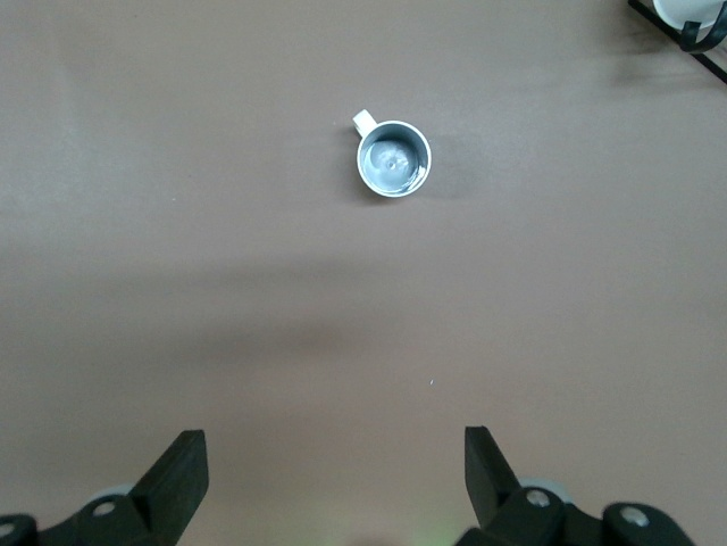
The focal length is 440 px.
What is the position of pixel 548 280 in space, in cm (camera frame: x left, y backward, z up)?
(-24.9, -60.1, -0.8)

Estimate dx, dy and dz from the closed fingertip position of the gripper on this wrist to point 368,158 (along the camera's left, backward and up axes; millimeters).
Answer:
(-14, -405, 210)

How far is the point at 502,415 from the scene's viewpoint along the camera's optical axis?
63.6 centimetres

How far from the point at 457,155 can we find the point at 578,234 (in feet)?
0.644

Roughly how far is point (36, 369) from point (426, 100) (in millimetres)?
673

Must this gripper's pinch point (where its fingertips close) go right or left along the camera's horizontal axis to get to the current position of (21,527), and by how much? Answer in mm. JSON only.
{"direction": "left", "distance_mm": 66}

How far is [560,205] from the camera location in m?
0.583

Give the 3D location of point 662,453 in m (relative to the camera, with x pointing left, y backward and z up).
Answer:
(-0.434, -0.638, -0.261)

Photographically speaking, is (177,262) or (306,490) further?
(306,490)

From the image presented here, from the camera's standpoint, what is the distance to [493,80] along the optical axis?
560 mm

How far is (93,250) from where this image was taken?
0.609 m

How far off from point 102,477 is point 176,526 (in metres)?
0.686

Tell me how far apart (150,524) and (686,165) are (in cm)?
69.0

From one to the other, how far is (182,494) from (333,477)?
58.0cm

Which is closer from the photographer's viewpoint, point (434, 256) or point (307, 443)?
point (434, 256)

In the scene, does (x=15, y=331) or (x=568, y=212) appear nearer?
(x=568, y=212)

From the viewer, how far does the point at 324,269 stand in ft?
1.993

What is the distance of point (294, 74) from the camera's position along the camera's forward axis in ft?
1.856

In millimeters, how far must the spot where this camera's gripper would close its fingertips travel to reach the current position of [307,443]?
528

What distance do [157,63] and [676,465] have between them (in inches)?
36.19

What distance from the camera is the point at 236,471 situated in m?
0.662

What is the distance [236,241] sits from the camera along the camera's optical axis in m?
0.604

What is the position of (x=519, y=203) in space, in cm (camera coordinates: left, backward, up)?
(-20.4, -58.4, 9.5)

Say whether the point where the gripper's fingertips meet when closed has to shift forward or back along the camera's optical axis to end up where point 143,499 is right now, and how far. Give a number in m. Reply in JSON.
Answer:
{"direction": "back", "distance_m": 0.050}

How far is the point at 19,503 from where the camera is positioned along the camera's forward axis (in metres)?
0.678
